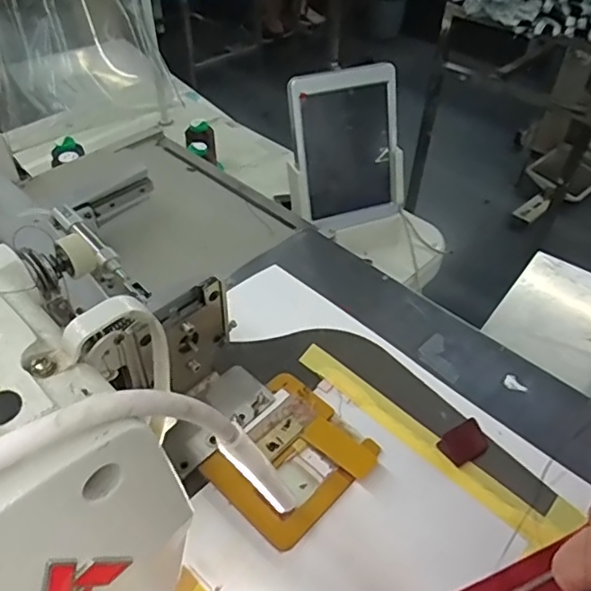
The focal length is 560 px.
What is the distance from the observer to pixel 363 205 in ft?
2.582

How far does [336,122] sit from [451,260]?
130.1 cm

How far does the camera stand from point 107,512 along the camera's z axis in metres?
0.189

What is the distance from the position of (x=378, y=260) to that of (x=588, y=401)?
14.18 inches

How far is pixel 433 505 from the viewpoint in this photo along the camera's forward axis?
43.1cm

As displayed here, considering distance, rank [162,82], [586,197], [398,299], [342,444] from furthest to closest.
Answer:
[586,197], [162,82], [398,299], [342,444]

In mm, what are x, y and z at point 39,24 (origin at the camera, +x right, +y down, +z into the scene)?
(-385, -409, 823)

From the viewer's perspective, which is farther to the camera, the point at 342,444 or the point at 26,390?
the point at 342,444

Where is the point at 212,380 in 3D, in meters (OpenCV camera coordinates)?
(-0.071, 0.073, 0.482)

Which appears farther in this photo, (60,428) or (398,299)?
(398,299)

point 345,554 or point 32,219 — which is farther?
point 32,219

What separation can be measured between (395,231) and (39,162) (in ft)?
2.021

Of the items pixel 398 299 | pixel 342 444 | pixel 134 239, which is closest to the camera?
pixel 342 444

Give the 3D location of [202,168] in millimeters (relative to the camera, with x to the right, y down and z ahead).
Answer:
(-126, -172, 747)

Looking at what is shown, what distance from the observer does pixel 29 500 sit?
16.4 centimetres

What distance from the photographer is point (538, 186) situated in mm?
2347

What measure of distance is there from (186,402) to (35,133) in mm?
880

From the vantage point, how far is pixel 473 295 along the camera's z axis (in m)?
1.952

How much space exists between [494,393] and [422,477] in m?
0.113

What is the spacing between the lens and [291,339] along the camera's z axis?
21.12 inches

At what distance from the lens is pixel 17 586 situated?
0.174 meters

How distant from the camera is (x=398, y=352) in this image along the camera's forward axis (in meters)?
0.529

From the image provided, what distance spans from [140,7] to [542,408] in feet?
2.746
